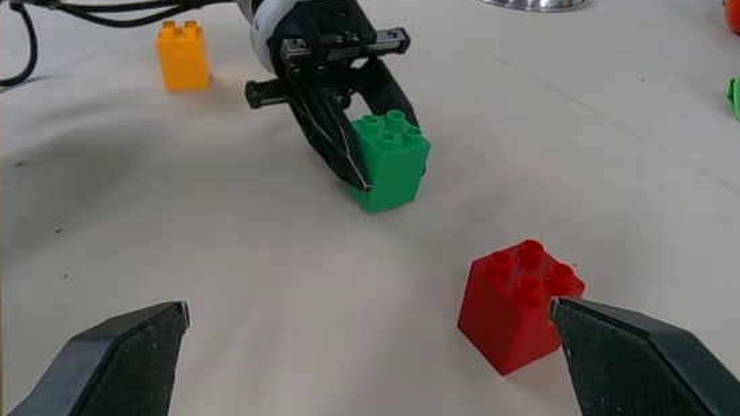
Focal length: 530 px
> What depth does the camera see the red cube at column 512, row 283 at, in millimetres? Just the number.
212
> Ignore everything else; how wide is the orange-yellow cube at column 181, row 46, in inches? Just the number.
1.3
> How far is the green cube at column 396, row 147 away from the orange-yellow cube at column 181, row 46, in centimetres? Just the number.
20.4
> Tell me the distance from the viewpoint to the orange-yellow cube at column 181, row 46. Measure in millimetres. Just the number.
384
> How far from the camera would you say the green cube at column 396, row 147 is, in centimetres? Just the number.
28.1
